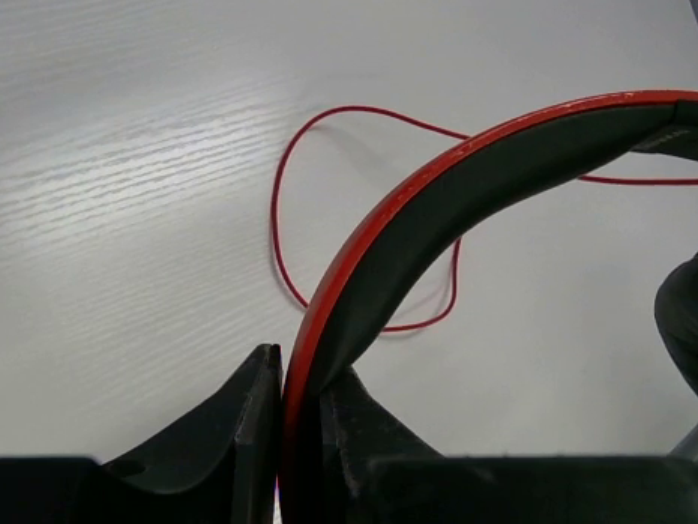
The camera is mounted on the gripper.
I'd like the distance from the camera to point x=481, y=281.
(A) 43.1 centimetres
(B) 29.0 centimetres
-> A
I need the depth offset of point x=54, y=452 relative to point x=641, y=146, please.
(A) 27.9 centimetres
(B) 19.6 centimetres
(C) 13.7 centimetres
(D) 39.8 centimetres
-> C
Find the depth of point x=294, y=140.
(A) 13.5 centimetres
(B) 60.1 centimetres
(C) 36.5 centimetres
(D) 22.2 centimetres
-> C
